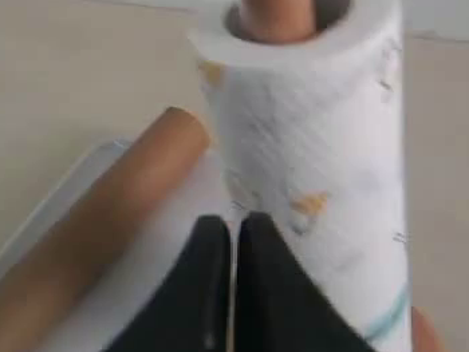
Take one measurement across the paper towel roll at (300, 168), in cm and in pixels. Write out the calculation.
Real size ≈ 7.6 cm
Edge pixels: (225, 171), (402, 166)
Size in pixels = √((402 − 225)² + (171 − 166)²) = 177 px
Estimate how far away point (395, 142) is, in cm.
27.3
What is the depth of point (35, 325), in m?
0.451
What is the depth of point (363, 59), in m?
0.233
